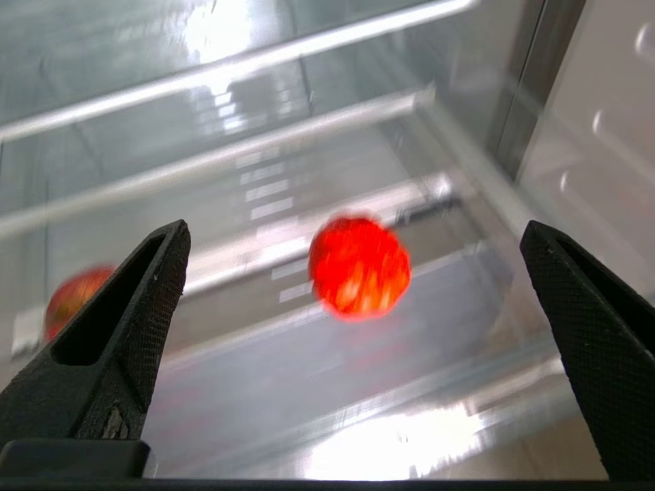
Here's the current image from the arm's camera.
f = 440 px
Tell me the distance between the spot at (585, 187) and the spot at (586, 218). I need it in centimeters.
2 centimeters

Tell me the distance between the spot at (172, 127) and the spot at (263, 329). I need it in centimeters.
22 centimeters

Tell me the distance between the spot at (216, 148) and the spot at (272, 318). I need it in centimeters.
19 centimeters

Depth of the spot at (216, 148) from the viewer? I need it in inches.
18 inches

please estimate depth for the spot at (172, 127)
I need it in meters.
0.43 meters

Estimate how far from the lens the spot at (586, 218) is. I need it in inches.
12 inches

